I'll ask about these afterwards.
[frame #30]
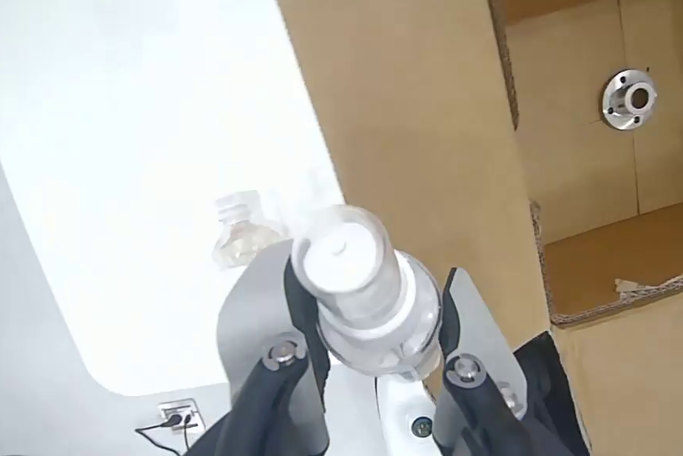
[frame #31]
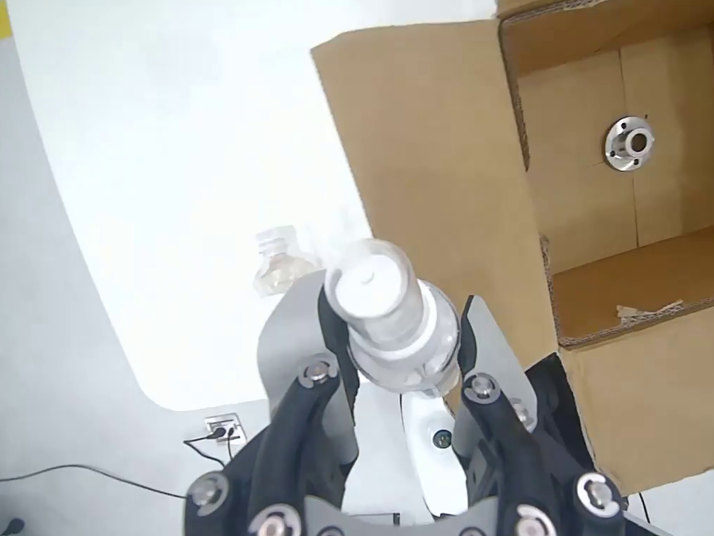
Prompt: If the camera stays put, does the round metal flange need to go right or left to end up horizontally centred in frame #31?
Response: left

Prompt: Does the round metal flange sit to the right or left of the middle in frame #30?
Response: right

